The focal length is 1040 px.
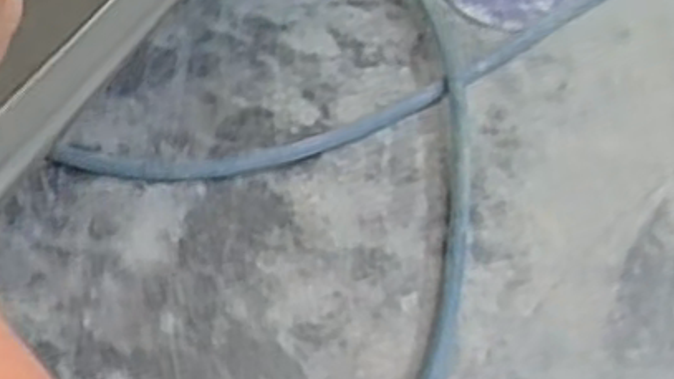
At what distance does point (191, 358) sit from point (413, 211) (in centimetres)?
23.6

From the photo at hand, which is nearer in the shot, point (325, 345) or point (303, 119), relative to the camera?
point (325, 345)

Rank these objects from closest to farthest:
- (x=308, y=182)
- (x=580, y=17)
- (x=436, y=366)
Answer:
(x=436, y=366), (x=308, y=182), (x=580, y=17)

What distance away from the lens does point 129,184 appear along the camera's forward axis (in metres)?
0.914

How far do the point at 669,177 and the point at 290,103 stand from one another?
0.351 meters

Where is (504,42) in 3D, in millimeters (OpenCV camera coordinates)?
(163, -145, 1035)

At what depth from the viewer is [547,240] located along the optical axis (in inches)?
36.13

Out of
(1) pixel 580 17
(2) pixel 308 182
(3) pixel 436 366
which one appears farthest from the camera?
(1) pixel 580 17

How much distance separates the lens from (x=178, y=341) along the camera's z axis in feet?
2.742

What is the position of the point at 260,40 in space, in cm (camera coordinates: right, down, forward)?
(-7.6, -14.8, 102.6)

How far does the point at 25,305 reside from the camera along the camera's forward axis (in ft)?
2.733

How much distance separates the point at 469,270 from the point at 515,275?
0.040 m

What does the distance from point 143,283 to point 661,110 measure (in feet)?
1.682

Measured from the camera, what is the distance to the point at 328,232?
90.8cm

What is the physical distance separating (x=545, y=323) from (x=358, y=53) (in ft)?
1.055

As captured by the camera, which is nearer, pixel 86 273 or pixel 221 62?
pixel 86 273

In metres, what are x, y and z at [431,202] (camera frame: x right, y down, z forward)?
(0.082, 0.012, 0.928)

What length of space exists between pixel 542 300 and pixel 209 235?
0.285 metres

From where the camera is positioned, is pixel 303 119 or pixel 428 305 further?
pixel 303 119

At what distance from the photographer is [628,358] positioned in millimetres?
865

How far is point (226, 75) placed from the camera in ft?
3.266

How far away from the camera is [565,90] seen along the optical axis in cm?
100.4

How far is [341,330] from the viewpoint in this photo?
33.73 inches
